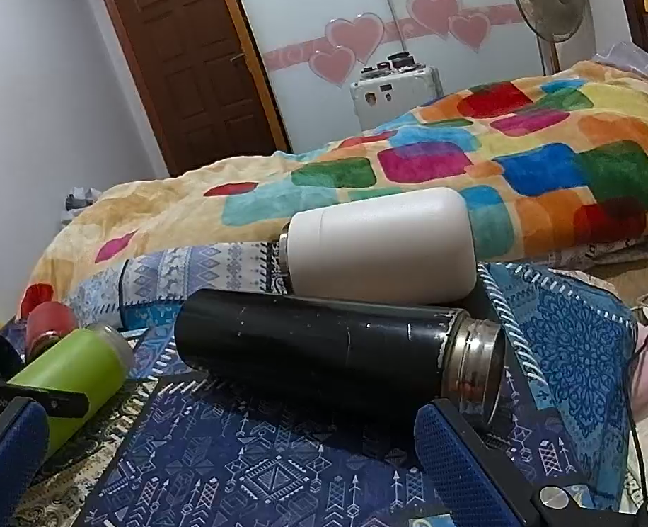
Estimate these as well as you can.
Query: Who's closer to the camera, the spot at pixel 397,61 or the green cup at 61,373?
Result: The green cup at 61,373.
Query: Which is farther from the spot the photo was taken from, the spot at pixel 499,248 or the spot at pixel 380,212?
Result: The spot at pixel 499,248.
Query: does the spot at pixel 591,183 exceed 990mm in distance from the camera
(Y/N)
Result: N.
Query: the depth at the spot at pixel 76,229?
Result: Roughly 831mm.
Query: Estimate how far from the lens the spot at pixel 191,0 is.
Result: Roughly 2362mm.
